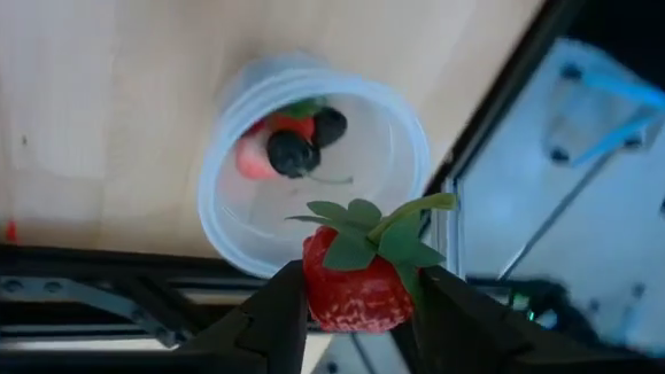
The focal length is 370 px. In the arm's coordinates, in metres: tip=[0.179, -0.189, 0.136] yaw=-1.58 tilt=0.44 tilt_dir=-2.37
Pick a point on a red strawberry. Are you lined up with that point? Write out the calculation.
Red strawberry: pixel (354, 291)
Spot straight below the gripper: (349, 274)
Offset right in the picture ≈ -0.006 m
Offset up in the picture ≈ 0.011 m (as if seen from straight overhead; perspective puts the point's pixel below the landing spot)
Picture right, in the arm's axes = (cos(yaw), sin(yaw)) = (cos(-1.58), sin(-1.58)) = (-0.009, -1.000)
Picture up, in the arm's axes = (-sin(yaw), cos(yaw)) = (1.000, -0.009)
Move = offset right · picture right + offset up · picture up = -0.006 · (-0.009, -1.000) + 0.011 · (1.000, -0.009) = (0.011, 0.006) m
Goal = tip + move = (0.179, -0.189) + (0.011, 0.006) = (0.190, -0.183) m
Distance to move = √(0.011² + 0.006²) = 0.013 m
Lined up (within 0.02 m)? 0.013 < 0.02, so yes
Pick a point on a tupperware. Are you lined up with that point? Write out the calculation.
Tupperware: pixel (371, 161)
Spot straight below the gripper: (349, 274)
Offset right in the picture ≈ 0.083 m
Offset up in the picture ≈ -0.059 m (as if seen from straight overhead; perspective puts the point's pixel above the landing spot)
Picture right, in the arm's axes = (cos(yaw), sin(yaw)) = (cos(-1.58), sin(-1.58)) = (-0.009, -1.000)
Picture up, in the arm's axes = (-sin(yaw), cos(yaw)) = (1.000, -0.009)
Move = offset right · picture right + offset up · picture up = 0.083 · (-0.009, -1.000) + (-0.059) · (1.000, -0.009) = (-0.060, -0.082) m
Goal = tip + move = (0.179, -0.189) + (-0.060, -0.082) = (0.119, -0.271) m
Distance to move = √((-0.060)² + (-0.082)²) = 0.102 m
Lined up (within 0.02 m)? 0.102 ≥ 0.02, so no
